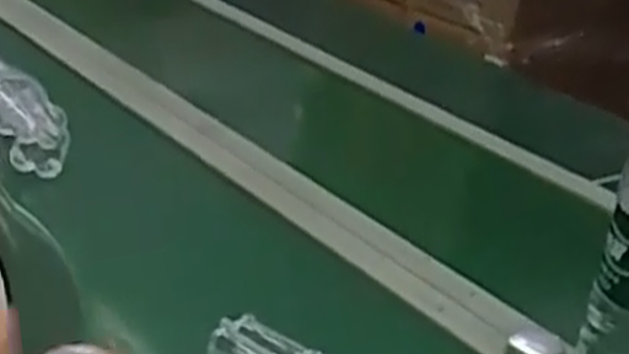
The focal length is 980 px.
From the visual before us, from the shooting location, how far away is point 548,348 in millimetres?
804

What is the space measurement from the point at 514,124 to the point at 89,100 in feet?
2.565

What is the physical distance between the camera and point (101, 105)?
4.166 feet

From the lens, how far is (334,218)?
1065 millimetres

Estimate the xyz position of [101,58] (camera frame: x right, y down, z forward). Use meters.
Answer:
(-0.293, -0.163, 1.366)

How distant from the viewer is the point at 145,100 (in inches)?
49.89

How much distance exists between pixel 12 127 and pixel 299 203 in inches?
12.47

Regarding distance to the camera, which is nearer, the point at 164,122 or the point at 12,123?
the point at 12,123

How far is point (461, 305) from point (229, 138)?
0.395 meters

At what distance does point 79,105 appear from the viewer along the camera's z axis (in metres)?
1.281

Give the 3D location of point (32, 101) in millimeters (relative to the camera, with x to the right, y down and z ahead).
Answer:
(-311, -83, 1098)

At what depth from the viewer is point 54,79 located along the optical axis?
131.6 cm

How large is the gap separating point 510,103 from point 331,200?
784 millimetres

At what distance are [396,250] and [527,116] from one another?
29.83 inches

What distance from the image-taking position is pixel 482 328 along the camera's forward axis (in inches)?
33.20

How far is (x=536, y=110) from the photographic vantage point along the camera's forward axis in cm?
169.1

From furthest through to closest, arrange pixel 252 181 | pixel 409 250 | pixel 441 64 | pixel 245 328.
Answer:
pixel 441 64, pixel 252 181, pixel 409 250, pixel 245 328

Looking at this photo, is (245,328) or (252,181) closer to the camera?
(245,328)

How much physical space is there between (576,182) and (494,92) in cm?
49.8

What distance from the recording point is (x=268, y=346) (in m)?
0.687

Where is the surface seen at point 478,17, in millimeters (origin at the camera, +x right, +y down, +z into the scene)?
(432, -419, 2578)

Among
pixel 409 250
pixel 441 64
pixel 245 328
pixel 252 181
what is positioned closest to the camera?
pixel 245 328

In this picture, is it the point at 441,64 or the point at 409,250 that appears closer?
the point at 409,250
